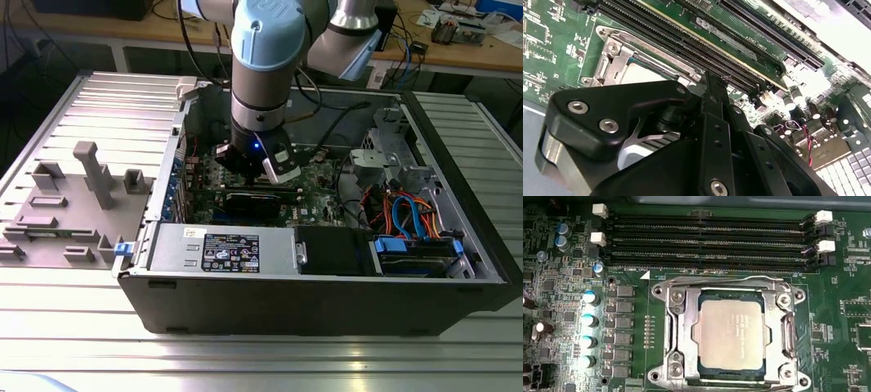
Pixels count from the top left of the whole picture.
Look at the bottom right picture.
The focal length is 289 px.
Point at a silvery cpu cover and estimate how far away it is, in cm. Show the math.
Position in the image: (675, 335)
Edge pixels: (664, 338), (795, 336)
Apparent span = √((795 - 664)² + (338 - 336)²) = 131 px
Real span ≈ 8.3 cm
Distance from the camera = focal length × real span / apparent span = 289 × 8.3 / 131 = 18.3 cm
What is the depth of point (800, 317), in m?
0.189
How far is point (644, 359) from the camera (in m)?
0.185
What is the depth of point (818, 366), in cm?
18.3
